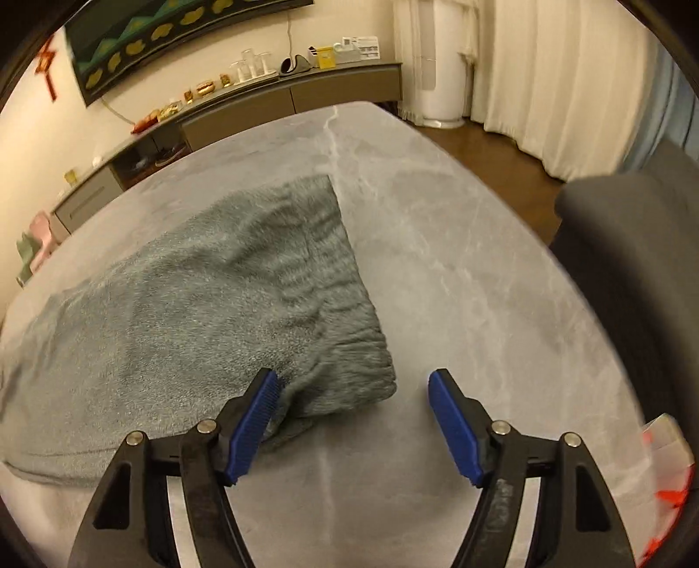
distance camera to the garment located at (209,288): 6 inches
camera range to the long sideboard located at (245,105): 38 inches
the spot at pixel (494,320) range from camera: 5 inches
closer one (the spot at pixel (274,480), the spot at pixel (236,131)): the spot at pixel (274,480)
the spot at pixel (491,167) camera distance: 39 inches
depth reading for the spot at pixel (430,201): 7 inches
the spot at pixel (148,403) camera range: 4 inches
